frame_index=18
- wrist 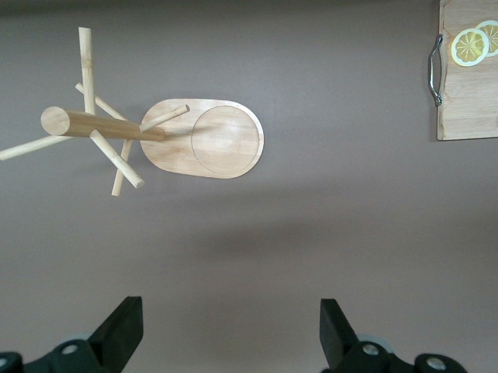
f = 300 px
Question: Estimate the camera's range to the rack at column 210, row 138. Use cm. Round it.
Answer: 53 centimetres

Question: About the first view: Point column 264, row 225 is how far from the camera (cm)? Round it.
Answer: 56 centimetres

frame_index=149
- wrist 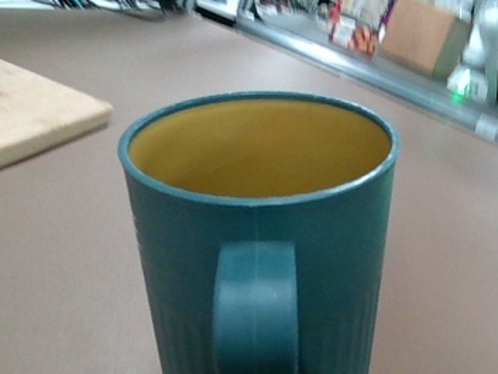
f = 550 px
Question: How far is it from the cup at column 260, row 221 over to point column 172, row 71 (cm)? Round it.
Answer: 74 centimetres

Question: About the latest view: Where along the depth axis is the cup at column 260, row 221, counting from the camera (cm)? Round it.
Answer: 12 centimetres

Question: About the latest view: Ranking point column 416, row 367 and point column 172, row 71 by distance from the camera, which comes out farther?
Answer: point column 172, row 71

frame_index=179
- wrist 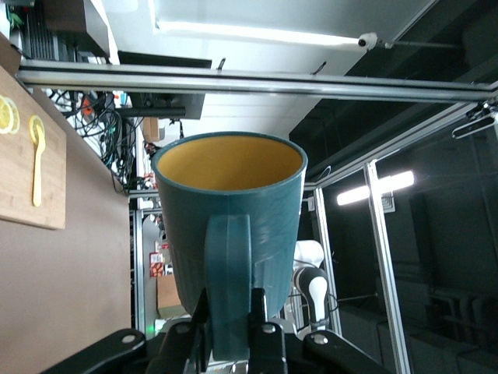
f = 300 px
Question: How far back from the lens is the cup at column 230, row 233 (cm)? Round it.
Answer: 11 centimetres

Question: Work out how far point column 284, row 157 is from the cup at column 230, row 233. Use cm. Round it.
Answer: 7 centimetres

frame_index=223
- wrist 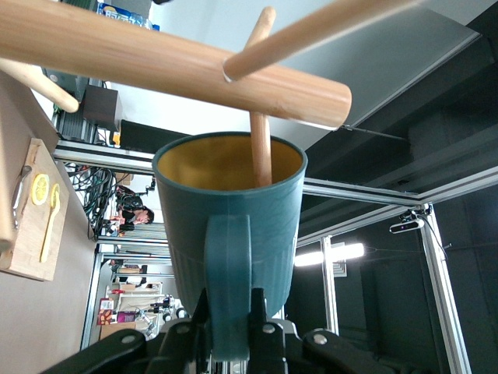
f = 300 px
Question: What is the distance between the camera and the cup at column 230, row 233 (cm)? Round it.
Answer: 11 centimetres

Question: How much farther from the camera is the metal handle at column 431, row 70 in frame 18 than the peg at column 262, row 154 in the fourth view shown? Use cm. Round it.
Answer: 36 centimetres

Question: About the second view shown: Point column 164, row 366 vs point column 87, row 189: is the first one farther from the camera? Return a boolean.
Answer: false

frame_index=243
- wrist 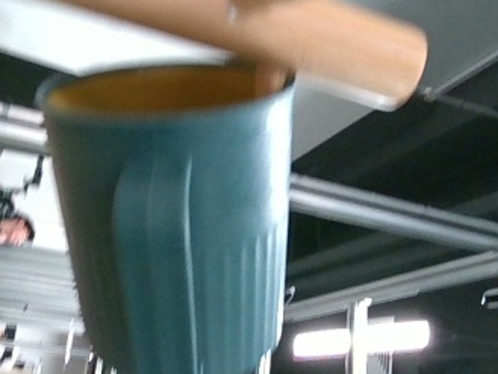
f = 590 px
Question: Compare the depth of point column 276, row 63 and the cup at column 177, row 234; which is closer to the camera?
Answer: the cup at column 177, row 234

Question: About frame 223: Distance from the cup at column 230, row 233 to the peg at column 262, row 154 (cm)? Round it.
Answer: 5 centimetres

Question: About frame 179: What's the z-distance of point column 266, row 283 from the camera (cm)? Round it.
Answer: 14 centimetres

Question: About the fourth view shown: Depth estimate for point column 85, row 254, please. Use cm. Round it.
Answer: 139 centimetres

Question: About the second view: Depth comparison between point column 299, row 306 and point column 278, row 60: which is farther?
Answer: point column 278, row 60

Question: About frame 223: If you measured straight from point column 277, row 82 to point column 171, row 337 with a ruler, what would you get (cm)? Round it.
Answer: 11 centimetres

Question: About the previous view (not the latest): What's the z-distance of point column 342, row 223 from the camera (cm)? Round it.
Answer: 150 centimetres

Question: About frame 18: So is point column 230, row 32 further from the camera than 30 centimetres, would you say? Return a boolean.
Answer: true

